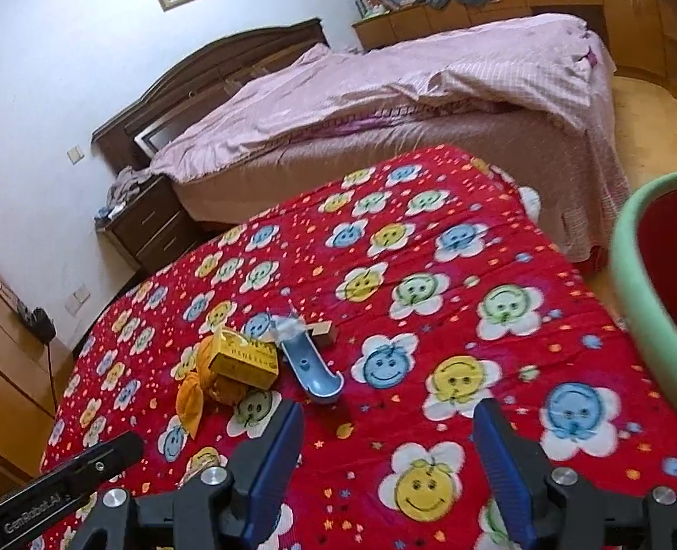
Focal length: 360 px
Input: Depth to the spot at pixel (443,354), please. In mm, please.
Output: 180 mm
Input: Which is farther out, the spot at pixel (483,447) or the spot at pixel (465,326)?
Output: the spot at pixel (465,326)
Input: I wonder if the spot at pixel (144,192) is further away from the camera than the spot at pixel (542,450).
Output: yes
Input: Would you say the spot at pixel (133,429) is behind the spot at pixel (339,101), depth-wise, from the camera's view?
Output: no
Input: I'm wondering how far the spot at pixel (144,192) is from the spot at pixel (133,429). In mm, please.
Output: 1751 mm
